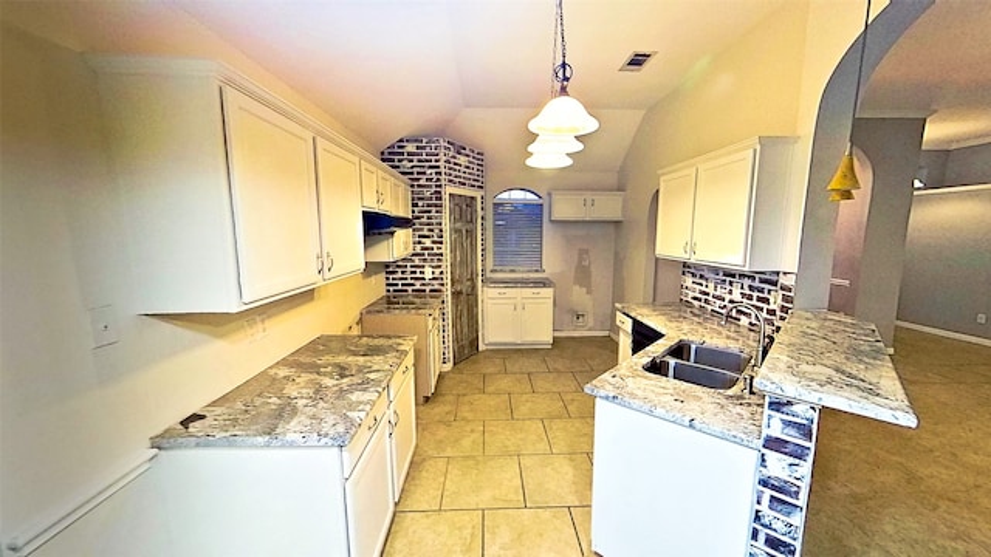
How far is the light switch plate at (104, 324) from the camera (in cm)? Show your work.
Edges: (102, 305), (107, 346)
Real size ≈ 13.4 cm
Size in the image = √((107 - 102)² + (346 - 305)²) = 41 px
Focal length ≈ 370 px
Depth = focal length × real size / size in the image = 370 × 13.4 / 41 = 120.9 cm
